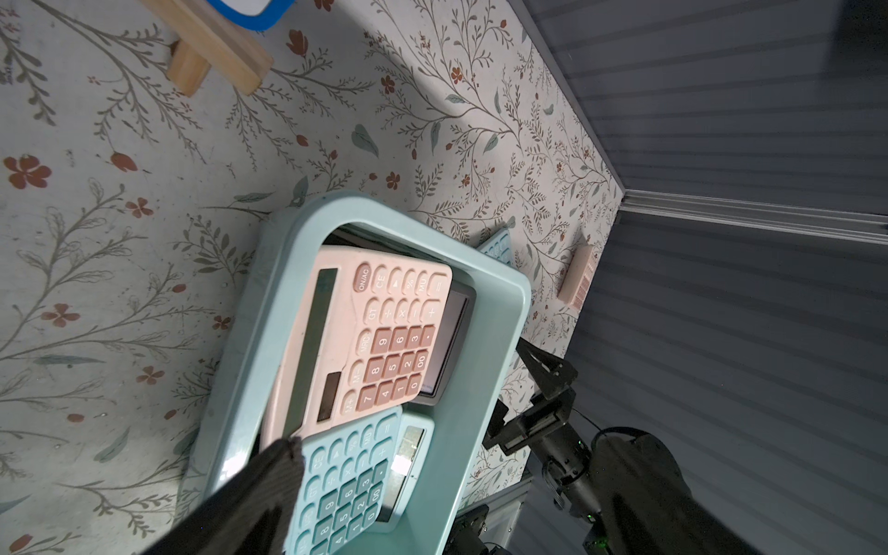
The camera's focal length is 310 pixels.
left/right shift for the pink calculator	left: 5cm
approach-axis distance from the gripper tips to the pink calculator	12cm
